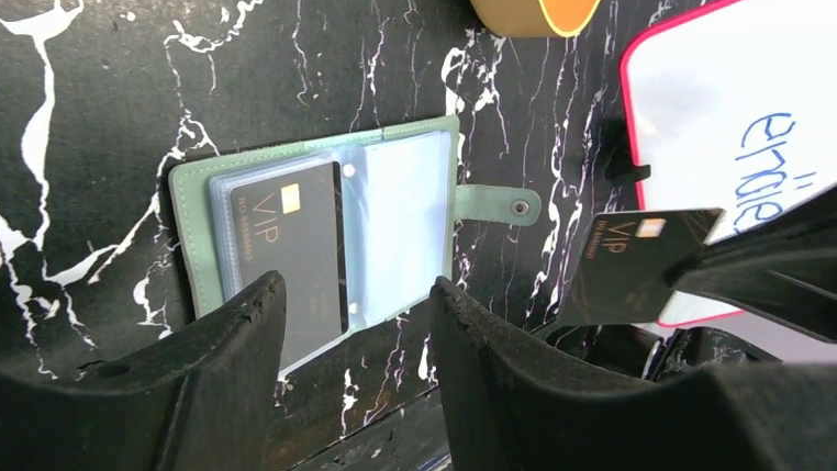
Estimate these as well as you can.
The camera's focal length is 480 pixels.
to reach the dark credit card at (288, 205) do the jaws go right? True or false?
False
Need to know: does aligning with the card holder at (404, 201) require a leftward move of the jaws? True or false?
False
In this picture, how far from the camera is the card holder at (404, 201), in centimeters?
The card holder at (404, 201) sits about 23.9 cm away.
How far is the dark credit card at (288, 205) beyond where the jaws currently end, along the gripper axis, in centimeters?
4.3 cm.
